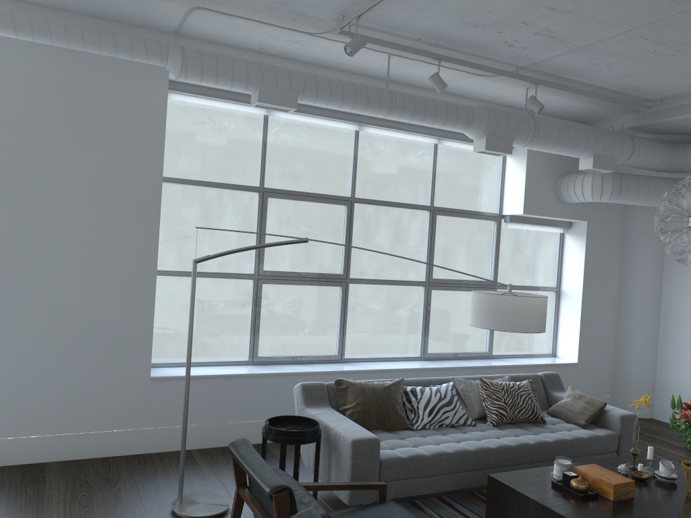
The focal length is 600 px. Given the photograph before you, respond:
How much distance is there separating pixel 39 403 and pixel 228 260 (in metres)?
15.4

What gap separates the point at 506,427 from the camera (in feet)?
14.9

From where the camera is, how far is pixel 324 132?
2302cm

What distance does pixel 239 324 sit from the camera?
19920 mm

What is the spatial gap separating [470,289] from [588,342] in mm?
1574

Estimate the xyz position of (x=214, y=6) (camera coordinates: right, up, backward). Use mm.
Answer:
(-875, 1685, -3989)

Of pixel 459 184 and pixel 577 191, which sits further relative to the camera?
pixel 459 184

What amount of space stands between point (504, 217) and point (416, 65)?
2230mm

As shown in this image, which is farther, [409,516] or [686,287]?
[686,287]

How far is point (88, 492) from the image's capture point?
383cm

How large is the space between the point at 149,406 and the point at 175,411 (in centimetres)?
21

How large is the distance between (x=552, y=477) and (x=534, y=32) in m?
2.88

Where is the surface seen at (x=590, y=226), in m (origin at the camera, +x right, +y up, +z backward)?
(2.72, 0.36, -6.65)

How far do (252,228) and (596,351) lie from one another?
48.5ft

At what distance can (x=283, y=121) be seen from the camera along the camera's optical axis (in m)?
21.3

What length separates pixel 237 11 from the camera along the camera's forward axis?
13.3 ft

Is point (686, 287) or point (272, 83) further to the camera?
point (686, 287)

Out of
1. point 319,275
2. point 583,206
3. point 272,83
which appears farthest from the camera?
point 583,206

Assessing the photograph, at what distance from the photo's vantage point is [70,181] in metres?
4.31

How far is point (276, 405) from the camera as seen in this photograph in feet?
16.6

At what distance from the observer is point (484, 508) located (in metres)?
3.95

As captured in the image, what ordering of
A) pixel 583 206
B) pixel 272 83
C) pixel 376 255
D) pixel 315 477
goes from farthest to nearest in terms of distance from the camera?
pixel 376 255
pixel 583 206
pixel 272 83
pixel 315 477

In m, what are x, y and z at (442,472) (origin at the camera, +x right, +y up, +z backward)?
(0.62, -1.37, -3.85)
